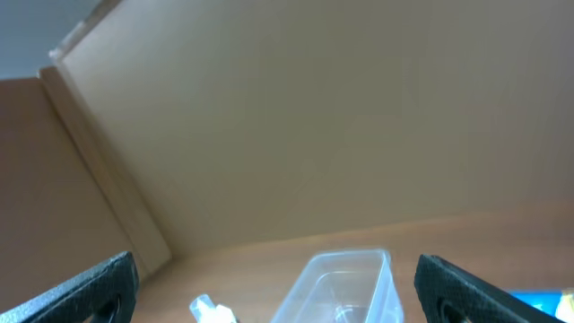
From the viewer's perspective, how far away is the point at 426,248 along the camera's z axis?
0.54 metres

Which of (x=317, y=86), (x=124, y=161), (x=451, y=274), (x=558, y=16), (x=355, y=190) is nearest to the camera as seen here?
(x=451, y=274)

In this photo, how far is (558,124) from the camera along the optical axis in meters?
0.47

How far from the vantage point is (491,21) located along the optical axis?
461 mm

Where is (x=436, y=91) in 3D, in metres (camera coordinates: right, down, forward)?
(0.279, -0.128, 0.532)

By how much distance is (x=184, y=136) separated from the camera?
854mm

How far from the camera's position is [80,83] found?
96.8cm

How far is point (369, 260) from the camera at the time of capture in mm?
424

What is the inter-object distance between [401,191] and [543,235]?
0.789 ft

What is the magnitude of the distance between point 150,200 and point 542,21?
1.12 metres

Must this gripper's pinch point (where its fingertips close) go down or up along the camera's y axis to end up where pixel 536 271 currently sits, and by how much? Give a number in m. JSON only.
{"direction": "down", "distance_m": 0.118}

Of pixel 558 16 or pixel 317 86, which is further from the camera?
pixel 317 86

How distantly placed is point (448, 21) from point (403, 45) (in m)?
0.08

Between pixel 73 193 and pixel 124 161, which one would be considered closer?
pixel 73 193

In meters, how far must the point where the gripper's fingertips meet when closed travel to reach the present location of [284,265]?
0.65

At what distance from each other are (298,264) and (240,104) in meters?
0.41

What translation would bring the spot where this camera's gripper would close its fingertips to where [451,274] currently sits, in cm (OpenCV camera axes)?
(4.5, -0.4, -1.7)

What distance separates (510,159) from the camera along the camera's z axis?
522mm

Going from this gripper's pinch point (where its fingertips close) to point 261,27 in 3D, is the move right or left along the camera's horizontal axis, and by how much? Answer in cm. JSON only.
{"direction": "left", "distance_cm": 4.9}

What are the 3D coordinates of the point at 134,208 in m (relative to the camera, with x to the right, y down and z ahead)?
(-0.527, 0.170, 1.021)

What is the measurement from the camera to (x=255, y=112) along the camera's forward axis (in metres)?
0.72

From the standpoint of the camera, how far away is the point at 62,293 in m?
0.06

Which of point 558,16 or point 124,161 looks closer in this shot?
point 558,16

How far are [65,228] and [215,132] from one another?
52.7 cm

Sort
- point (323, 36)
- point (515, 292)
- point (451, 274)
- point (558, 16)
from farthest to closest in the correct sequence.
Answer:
point (323, 36)
point (558, 16)
point (515, 292)
point (451, 274)

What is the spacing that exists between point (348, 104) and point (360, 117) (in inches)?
1.42

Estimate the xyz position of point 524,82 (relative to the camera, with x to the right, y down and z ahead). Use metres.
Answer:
(0.394, -0.127, 0.473)
